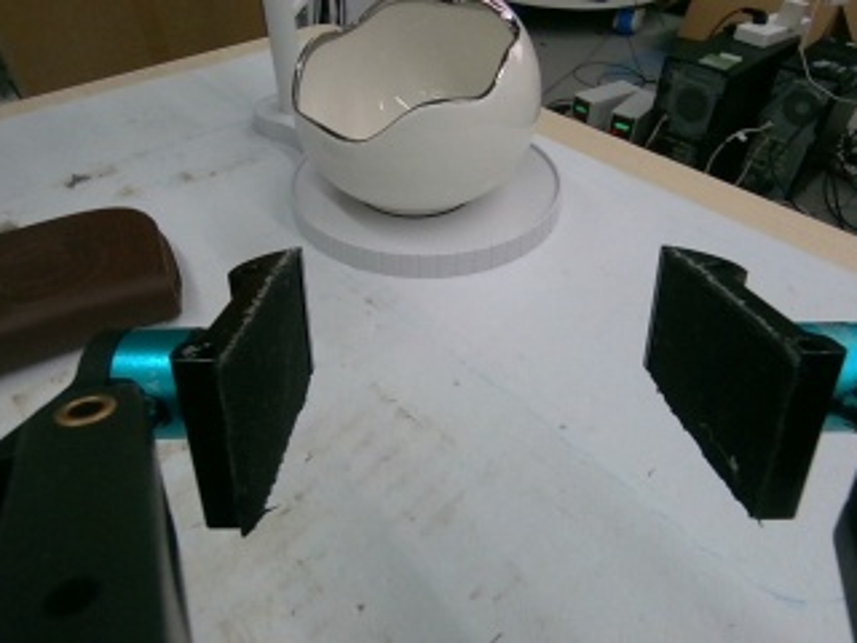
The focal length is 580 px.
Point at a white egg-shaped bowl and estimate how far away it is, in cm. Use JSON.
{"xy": [416, 87], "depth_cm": 35.7}
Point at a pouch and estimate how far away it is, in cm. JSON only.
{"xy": [68, 277], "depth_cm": 27.1}
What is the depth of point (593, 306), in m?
0.29
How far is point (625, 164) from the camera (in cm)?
42.5
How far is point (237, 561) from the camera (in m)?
0.20
